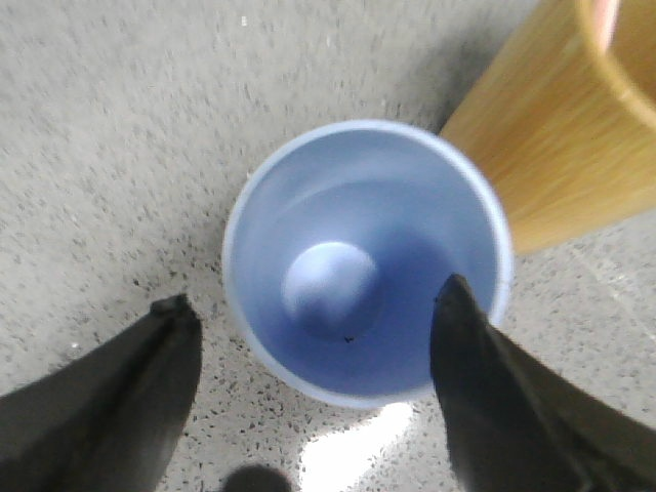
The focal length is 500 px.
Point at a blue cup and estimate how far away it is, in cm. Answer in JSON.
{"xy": [354, 222], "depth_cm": 21.8}
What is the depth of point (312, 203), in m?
0.19
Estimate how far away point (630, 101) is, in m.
0.12
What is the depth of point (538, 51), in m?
0.14
